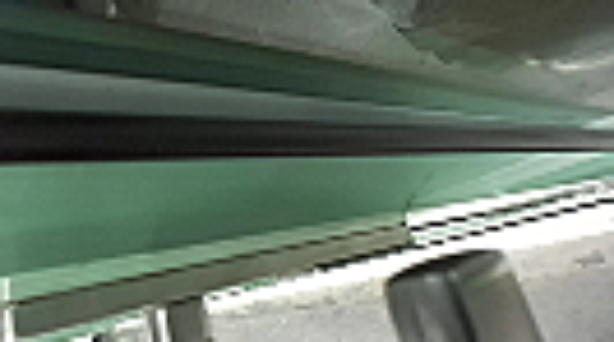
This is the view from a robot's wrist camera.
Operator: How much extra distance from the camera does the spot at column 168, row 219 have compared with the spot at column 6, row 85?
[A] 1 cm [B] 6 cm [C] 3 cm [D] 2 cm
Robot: [C] 3 cm
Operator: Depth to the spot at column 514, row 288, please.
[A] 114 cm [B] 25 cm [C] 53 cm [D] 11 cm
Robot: [D] 11 cm
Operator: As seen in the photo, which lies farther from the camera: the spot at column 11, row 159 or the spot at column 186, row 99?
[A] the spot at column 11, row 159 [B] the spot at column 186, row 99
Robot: [B] the spot at column 186, row 99
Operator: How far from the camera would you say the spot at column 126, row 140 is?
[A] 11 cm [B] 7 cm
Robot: [A] 11 cm
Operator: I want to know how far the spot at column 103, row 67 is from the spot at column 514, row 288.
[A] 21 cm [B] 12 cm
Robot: [B] 12 cm
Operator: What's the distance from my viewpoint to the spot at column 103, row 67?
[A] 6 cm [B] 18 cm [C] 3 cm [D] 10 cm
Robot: [D] 10 cm
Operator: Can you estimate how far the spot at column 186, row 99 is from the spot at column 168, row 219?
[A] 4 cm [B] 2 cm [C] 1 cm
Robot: [A] 4 cm
